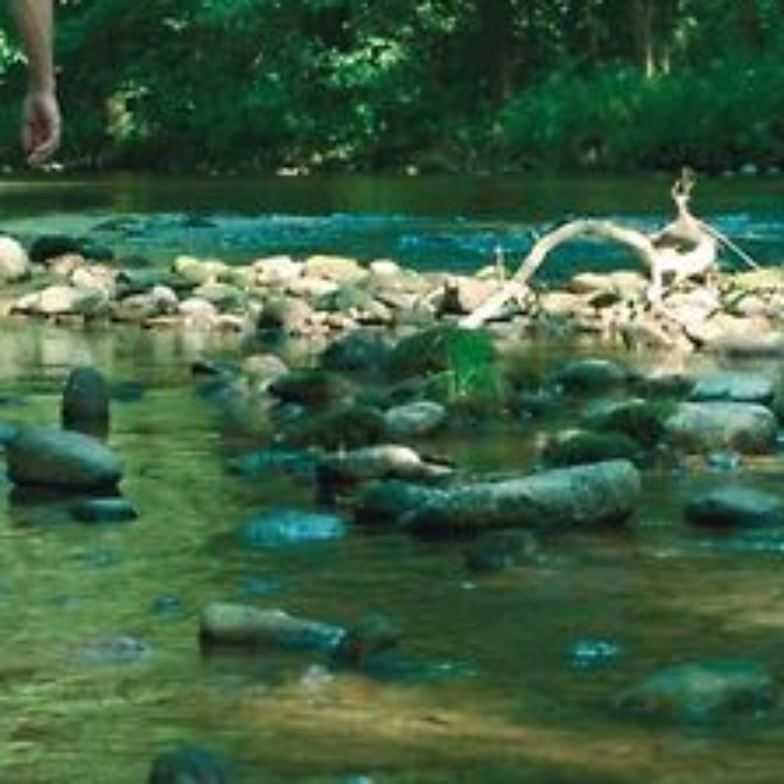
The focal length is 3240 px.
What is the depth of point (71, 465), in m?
8.625
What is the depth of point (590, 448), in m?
8.922
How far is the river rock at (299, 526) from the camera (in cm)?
767.8
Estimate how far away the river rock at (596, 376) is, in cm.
1178.1
